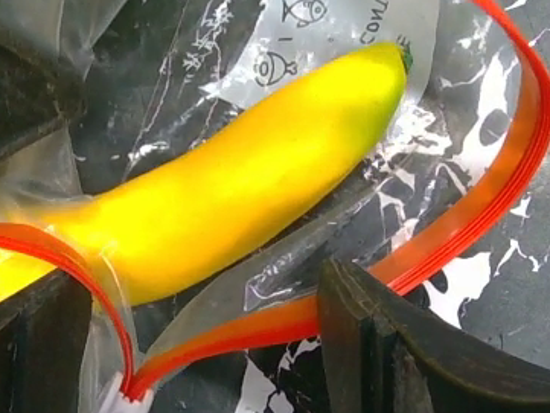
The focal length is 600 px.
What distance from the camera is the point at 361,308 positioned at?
0.366 feet

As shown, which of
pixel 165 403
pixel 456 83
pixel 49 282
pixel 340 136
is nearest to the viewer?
pixel 49 282

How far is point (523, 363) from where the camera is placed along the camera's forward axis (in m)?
0.084

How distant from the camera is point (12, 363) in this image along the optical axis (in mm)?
93

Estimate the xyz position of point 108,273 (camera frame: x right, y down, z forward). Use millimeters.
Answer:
(-43, 17, 153)

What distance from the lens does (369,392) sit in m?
0.106

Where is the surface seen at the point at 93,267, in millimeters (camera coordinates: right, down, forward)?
(-47, 16, 152)

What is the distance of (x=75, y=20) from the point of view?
15.5 cm

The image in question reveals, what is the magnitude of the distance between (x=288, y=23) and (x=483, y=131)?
0.204 ft

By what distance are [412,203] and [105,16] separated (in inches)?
4.01

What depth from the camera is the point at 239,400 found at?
7.11 inches

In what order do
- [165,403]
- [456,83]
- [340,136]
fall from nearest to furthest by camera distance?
[340,136], [456,83], [165,403]

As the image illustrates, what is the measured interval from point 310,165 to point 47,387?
7.5 cm

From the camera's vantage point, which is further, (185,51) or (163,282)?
(185,51)

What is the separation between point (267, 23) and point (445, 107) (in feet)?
0.184

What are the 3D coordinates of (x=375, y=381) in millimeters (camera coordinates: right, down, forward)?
(17, 30, 103)

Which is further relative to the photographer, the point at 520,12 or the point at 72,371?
the point at 520,12

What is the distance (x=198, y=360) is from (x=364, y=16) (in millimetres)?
111

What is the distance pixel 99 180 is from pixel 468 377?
141mm

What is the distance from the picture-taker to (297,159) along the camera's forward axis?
0.471 feet

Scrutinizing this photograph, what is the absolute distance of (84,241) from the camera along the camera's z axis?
0.152 metres

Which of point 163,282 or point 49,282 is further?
point 163,282

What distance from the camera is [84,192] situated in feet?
0.621
